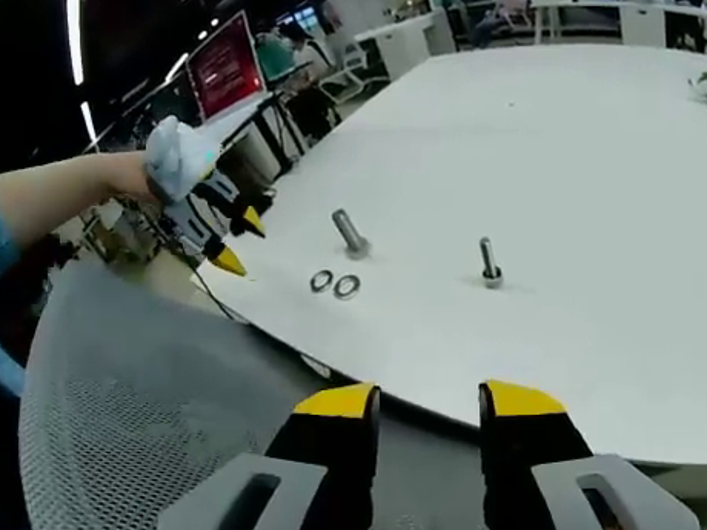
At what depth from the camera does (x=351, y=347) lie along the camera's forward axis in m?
0.341

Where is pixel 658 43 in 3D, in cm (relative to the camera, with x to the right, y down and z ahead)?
(239.0, -182.2, 125.4)

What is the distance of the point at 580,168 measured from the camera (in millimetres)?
357

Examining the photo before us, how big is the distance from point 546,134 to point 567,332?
374 millimetres

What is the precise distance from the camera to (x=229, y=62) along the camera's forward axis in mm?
728

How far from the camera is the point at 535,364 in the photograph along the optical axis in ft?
0.771

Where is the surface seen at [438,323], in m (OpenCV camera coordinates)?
(0.083, 0.059, 0.311)

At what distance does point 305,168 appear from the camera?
2.463ft

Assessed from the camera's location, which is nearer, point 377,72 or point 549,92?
point 549,92

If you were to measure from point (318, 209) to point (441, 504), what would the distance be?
49.2 centimetres

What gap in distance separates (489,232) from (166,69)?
615.6cm

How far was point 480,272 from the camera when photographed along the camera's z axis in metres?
0.328

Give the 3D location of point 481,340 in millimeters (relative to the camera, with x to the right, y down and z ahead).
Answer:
(115, 71, 277)

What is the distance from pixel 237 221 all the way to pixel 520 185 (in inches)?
15.19

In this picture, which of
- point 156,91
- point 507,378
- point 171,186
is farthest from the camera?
point 156,91

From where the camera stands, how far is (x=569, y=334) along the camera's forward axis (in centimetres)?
23.5

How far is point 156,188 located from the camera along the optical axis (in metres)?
0.303

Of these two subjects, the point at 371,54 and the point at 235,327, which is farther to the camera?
the point at 371,54

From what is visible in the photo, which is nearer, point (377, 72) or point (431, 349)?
point (431, 349)

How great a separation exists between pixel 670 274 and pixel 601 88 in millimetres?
531

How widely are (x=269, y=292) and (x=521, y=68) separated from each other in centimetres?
86.1

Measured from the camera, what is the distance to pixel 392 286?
0.373 m

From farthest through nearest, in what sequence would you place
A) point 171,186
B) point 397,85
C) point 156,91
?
point 156,91 > point 397,85 > point 171,186
